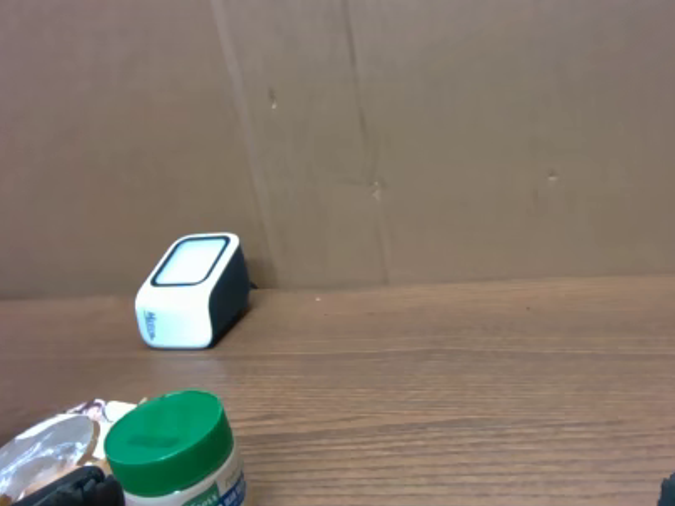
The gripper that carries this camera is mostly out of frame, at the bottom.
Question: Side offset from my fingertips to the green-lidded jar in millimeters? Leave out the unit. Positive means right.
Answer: -125

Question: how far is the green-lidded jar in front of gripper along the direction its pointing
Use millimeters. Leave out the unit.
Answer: 158

